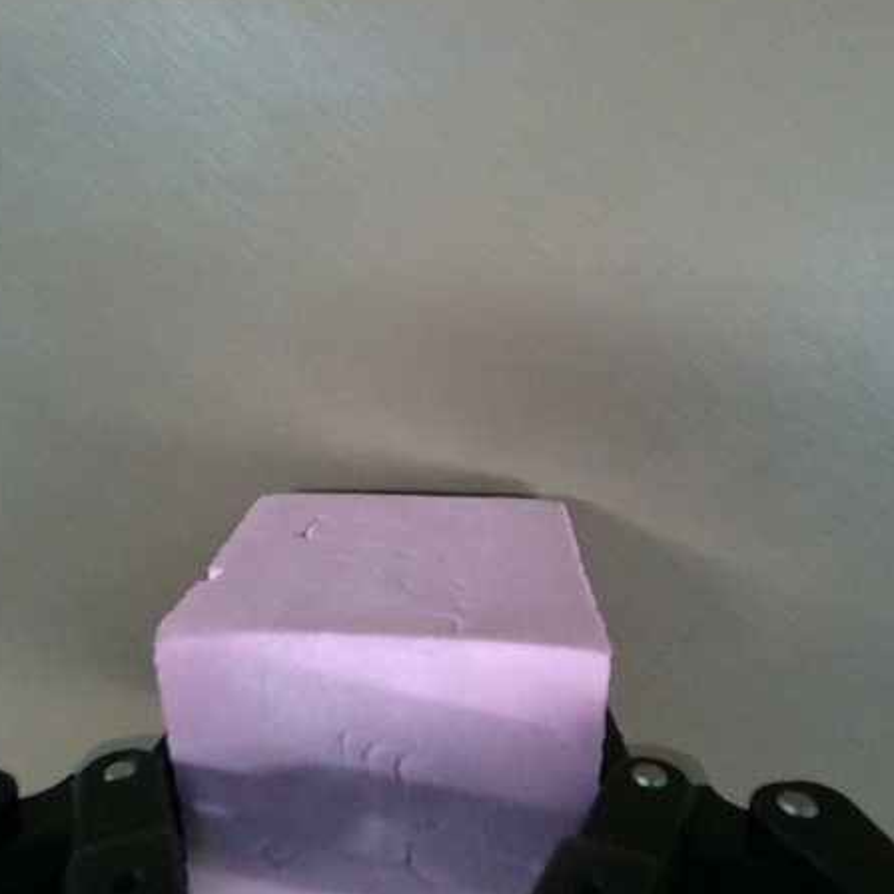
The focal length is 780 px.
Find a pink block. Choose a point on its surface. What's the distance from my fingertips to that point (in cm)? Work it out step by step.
Where the fingertips would meet: pixel (406, 720), depth ≈ 16.4 cm
Pink block: pixel (384, 667), depth ≈ 10.4 cm
Ahead = object depth - fingertip depth = 10.4 - 16.4 = -6.0 cm
Right of the fingertips ≈ 0.1 cm
Down from the fingertips ≈ -3.0 cm
Distance = √(ahead² + right² + down²) = √((-6.0)² + 0.1² + (-3.0)²) = 6.7 cm
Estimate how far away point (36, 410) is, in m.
0.17
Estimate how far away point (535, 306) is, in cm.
16.0
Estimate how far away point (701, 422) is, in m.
0.16
